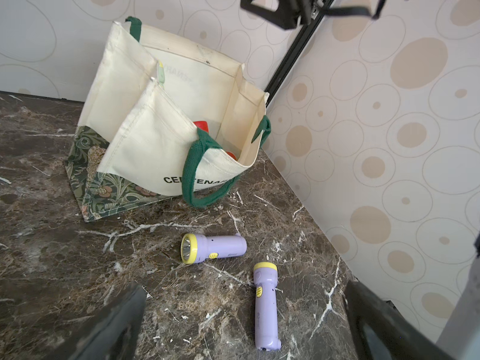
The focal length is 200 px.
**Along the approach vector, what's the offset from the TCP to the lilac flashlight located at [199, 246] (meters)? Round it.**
0.18 meters

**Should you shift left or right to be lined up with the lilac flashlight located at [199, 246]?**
Left

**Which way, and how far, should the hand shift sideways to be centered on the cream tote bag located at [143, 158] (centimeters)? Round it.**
Left by 13 centimeters

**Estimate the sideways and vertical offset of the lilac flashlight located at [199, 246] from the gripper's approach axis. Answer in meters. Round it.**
Left by 0.07 meters; down by 0.15 meters

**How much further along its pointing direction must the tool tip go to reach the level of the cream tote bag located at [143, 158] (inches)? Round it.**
7 inches

